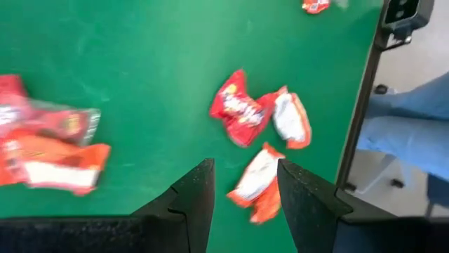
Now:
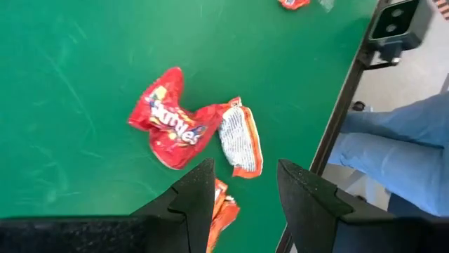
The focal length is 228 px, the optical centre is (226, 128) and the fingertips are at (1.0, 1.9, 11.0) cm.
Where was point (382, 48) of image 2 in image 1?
[395, 31]
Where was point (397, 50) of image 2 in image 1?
[408, 30]
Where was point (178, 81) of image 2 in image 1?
[243, 78]
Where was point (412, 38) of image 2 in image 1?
[419, 19]
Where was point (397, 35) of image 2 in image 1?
[406, 18]
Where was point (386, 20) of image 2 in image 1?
[395, 8]
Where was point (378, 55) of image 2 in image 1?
[392, 37]
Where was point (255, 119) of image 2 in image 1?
[301, 100]
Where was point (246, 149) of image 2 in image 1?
[296, 125]
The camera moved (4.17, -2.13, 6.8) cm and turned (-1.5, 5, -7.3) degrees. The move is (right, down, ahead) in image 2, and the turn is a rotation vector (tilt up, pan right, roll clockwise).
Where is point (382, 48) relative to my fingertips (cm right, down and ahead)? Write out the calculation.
In image 1: (395, 31)
Lens distortion: small
With the camera's turn undone = (395, 31) rotated by (1.5, -5, 7.3) degrees = (378, 50)
Shift in x = 378 − 382 = -4 px, too small to triangulate
Depth by eye ≈ 25.4 cm
Right of the camera ≈ 17.6 cm
Down from the camera ≈ -9.0 cm
From the fingertips = (right, down, depth) − fingertips = (17.6, -9.0, 25.4) − (1.0, 1.9, 11.0) = (16.6, -10.9, 14.4) cm
Between the fingers? no
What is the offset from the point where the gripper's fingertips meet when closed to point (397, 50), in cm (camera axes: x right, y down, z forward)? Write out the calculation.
In image 1: (408, 30)
Lens distortion: small
With the camera's turn undone = (408, 30) rotated by (1.5, -5, 7.3) degrees = (390, 51)
Shift in x = 390 − 397 = -7 px, too small to triangulate
Depth by eye ≈ 24.2 cm
Right of the camera ≈ 18.4 cm
Down from the camera ≈ -8.4 cm
From the fingertips = (right, down, depth) − fingertips = (18.4, -8.4, 24.2) − (1.0, 1.9, 11.0) = (17.4, -10.3, 13.2) cm
Between the fingers? no
